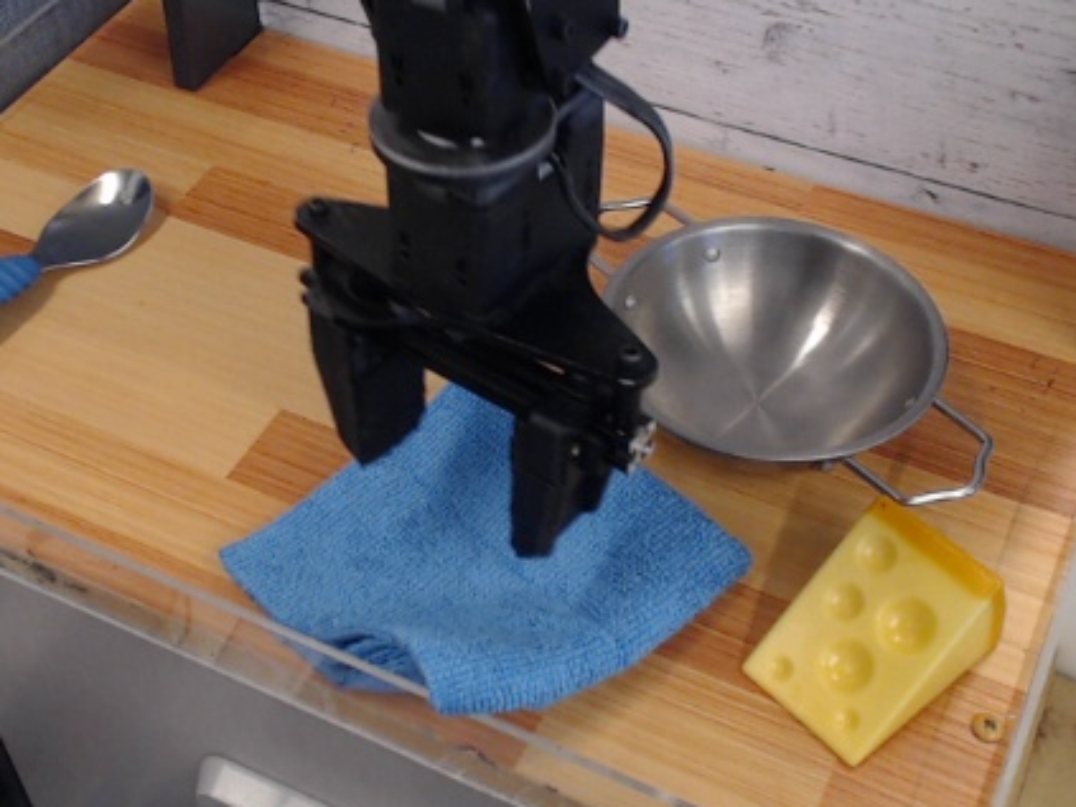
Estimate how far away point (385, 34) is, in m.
0.31
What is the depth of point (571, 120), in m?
0.34
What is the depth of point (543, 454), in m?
0.35
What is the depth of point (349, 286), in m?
0.38
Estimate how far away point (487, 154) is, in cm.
31.6
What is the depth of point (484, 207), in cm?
32.5
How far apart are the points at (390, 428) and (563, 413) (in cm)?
7.8
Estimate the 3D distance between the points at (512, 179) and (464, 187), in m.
0.01
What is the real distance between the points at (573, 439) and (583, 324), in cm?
2.6
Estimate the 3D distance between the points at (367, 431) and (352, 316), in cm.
3.8
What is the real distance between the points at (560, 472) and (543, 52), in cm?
9.7
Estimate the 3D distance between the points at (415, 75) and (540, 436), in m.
0.09
